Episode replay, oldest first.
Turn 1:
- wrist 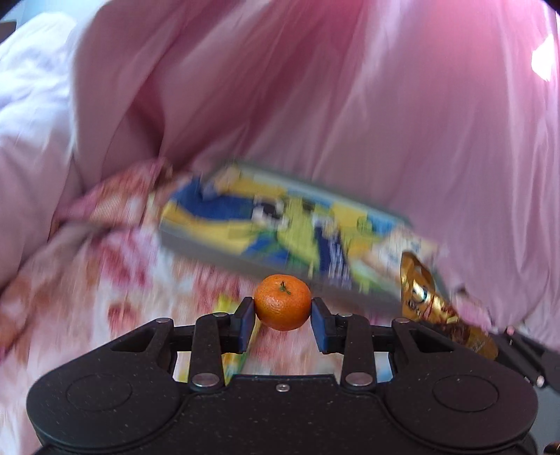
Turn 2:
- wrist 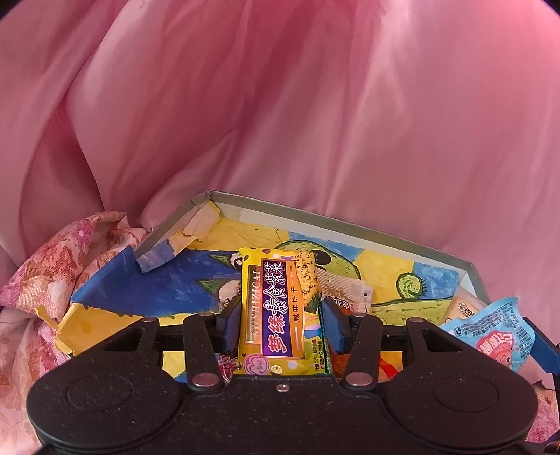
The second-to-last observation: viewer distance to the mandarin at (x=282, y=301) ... 14.0 cm.
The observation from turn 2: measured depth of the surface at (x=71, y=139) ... 18.4 cm.
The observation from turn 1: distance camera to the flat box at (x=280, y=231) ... 35.6 cm.
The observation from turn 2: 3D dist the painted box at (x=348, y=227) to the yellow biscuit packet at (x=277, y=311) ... 18.1 cm.
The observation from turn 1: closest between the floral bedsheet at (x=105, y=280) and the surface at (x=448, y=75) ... The floral bedsheet at (x=105, y=280).
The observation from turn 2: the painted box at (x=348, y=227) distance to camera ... 29.1 cm.
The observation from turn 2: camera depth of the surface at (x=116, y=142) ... 21.0 cm.
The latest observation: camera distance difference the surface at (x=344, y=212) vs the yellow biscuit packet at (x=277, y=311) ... 15.5 cm.
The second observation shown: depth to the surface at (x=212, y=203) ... 31.5 cm.
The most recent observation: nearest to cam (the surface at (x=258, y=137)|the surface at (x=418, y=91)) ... The surface at (x=418, y=91).
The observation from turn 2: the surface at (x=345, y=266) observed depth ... 27.8 cm.
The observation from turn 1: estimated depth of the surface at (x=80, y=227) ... 25.6 cm.
